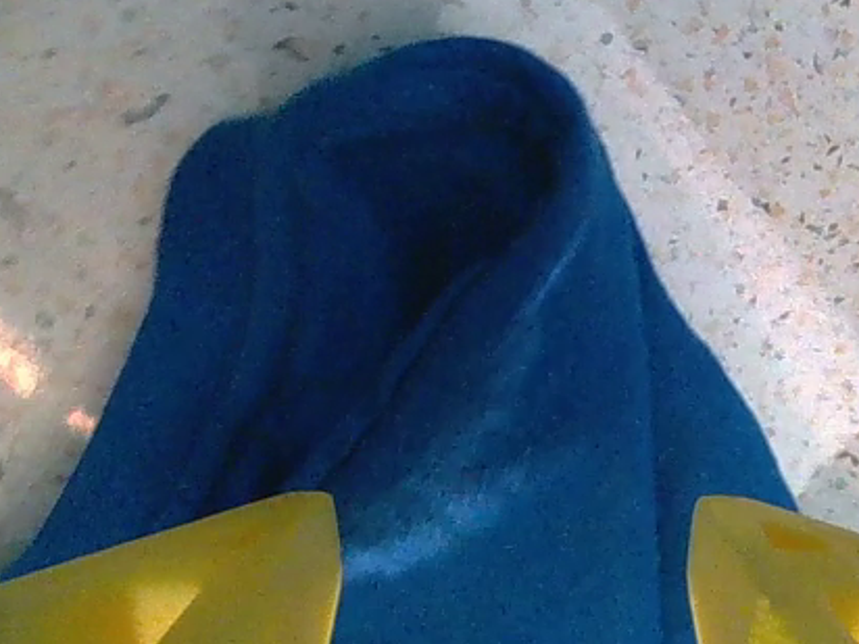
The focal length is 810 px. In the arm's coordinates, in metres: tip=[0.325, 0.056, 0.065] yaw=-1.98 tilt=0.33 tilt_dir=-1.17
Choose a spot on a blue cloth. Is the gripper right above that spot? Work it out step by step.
Blue cloth: at (411, 317)
Going straight down, the gripper lands at: (472, 432)
Offset right in the image ≈ -0.006 m
Offset up in the image ≈ 0.012 m
Image right, in the arm's axes = (cos(yaw), sin(yaw)) = (cos(-1.98), sin(-1.98)) = (-0.398, -0.917)
Image up, in the arm's axes = (-sin(yaw), cos(yaw)) = (0.917, -0.398)
Move = offset right × image right + offset up × image up = -0.006 × (-0.398, -0.917) + 0.012 × (0.917, -0.398) = (0.013, 0.001) m
Goal = tip + move = (0.325, 0.056) + (0.013, 0.001) = (0.338, 0.057) m
Length of the move = √(0.013² + 0.001²) = 0.013 m
Lined up (within 0.02 m)? 0.013 < 0.02, so yes
